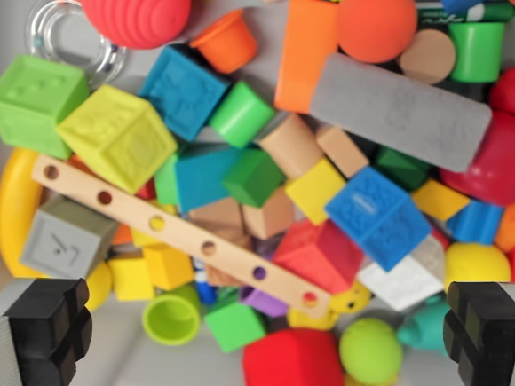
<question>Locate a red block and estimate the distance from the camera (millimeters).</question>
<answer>x=294, y=358, 415 millimetres</answer>
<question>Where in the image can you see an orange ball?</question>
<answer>x=376, y=19</answer>
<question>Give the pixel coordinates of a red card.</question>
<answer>No red card in this image.</answer>
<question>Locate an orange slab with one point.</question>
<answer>x=303, y=53</answer>
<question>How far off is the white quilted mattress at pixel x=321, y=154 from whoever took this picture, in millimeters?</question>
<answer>Not in view.</answer>
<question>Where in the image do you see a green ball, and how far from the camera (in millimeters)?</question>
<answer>x=371, y=350, 430 millimetres</answer>
